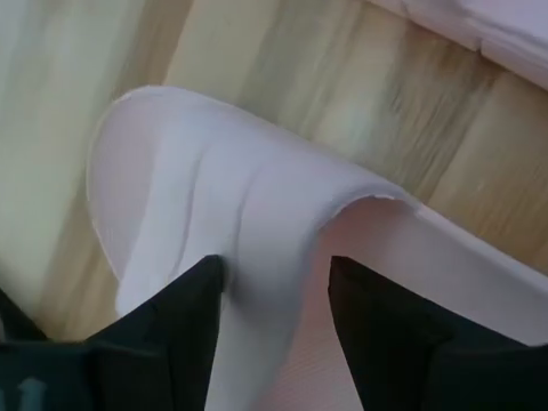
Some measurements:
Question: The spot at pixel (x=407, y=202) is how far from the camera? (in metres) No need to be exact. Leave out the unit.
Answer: 0.13

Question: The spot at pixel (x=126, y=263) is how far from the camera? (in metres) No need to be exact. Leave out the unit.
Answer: 0.17

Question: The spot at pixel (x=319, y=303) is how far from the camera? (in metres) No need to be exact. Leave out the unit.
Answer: 0.15

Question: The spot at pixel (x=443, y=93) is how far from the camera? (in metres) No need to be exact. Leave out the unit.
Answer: 0.13

